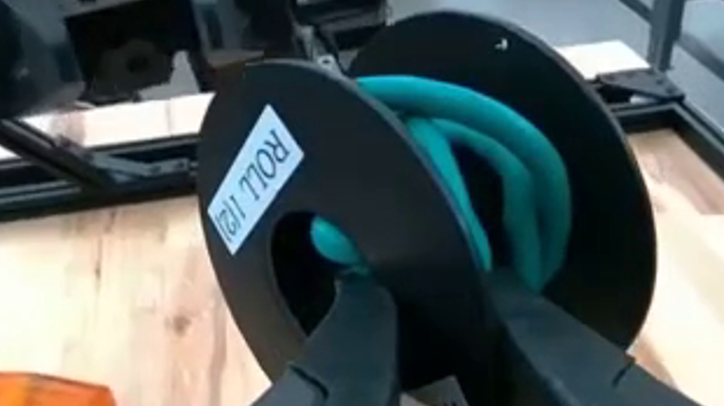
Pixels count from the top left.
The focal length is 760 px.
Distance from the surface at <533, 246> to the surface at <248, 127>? 0.044 m
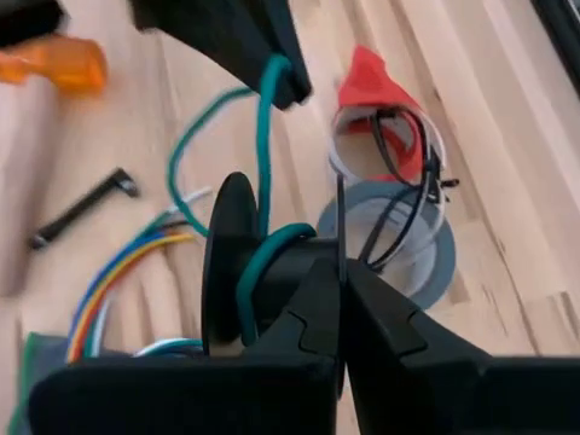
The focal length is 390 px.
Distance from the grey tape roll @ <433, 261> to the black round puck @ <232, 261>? 0.205 m
